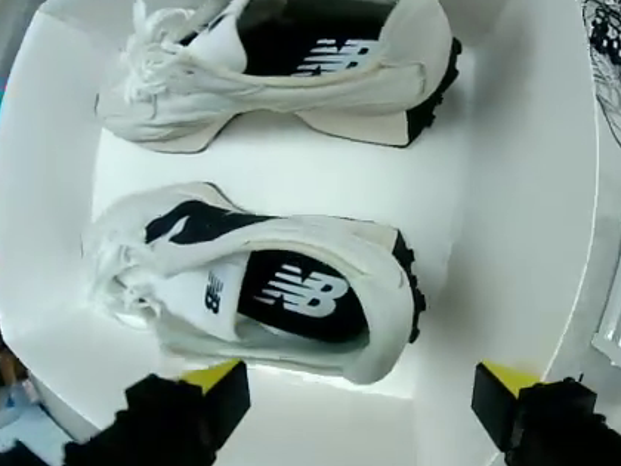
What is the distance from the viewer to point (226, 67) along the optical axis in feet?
0.435

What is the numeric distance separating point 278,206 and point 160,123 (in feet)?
0.363

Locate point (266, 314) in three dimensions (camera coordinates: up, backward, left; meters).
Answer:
(-0.053, -0.201, 0.030)

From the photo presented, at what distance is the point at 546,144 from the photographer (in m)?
0.096

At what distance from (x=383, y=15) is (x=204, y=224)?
16.3 centimetres

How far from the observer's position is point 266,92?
0.145 meters

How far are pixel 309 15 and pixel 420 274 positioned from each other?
197mm

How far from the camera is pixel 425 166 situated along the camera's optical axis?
211 millimetres

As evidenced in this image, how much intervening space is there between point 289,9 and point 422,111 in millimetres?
109

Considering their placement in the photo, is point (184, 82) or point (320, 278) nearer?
point (184, 82)

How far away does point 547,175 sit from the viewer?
95mm

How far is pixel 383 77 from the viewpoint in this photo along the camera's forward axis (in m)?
0.131

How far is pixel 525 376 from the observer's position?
0.236ft

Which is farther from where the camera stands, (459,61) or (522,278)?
(459,61)

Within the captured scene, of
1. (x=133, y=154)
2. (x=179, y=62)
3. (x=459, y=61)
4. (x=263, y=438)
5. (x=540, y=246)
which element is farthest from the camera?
(x=133, y=154)

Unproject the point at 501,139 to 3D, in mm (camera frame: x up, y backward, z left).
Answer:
(55, -145, -104)

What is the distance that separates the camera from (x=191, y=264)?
162mm
